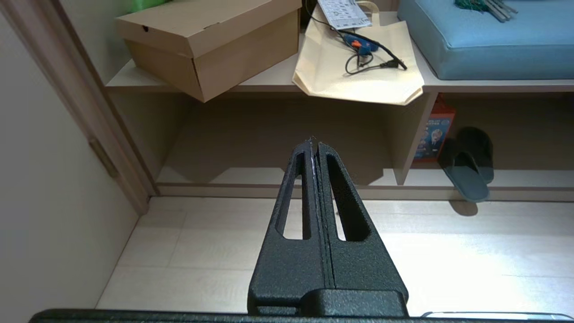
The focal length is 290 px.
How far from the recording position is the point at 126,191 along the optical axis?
2.872 ft

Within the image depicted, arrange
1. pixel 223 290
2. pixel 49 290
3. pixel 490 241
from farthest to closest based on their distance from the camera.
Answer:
pixel 490 241
pixel 223 290
pixel 49 290

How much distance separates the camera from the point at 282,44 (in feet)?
2.474

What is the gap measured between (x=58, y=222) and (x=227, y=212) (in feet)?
1.472

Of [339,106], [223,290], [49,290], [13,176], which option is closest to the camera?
[13,176]

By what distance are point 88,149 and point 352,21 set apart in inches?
32.55

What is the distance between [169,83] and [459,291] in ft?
3.003

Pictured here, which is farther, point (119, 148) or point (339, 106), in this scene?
point (339, 106)

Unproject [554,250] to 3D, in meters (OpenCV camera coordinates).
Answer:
(0.773, 0.253, 0.840)

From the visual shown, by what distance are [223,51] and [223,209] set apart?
0.534 metres

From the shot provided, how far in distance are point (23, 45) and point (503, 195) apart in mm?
1315

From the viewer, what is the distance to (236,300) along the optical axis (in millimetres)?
768

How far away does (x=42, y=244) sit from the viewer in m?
0.616

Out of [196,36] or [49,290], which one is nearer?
[196,36]

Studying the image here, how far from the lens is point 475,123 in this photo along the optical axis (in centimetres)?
112.9

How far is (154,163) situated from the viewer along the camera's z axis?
0.963 meters

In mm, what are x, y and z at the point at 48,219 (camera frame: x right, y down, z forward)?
(-519, 122, 627)

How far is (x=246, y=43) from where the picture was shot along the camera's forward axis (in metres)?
0.662

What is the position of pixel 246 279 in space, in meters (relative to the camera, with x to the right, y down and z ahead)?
(-0.113, 0.316, 0.797)

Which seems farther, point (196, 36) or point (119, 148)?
point (119, 148)

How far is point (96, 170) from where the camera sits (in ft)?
2.526

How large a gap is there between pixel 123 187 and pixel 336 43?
74.9 centimetres

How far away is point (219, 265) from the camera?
2.747 ft
